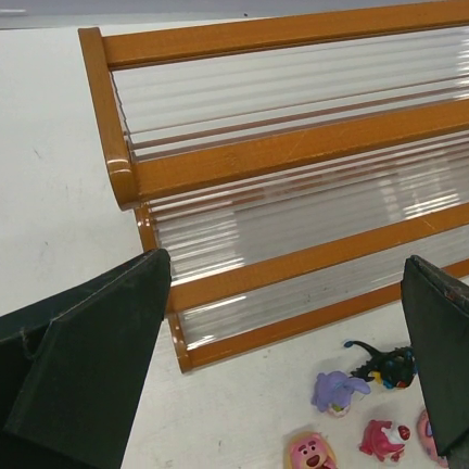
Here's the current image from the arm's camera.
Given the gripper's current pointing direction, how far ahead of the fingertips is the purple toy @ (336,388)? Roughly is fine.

Still 2 inches.

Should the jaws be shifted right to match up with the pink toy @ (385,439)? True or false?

true

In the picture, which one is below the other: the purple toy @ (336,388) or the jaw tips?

In the picture, the purple toy @ (336,388) is below the jaw tips.

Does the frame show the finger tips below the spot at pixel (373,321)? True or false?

False.

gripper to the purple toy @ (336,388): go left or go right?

That's right.

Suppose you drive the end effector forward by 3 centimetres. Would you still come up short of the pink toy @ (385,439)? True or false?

false

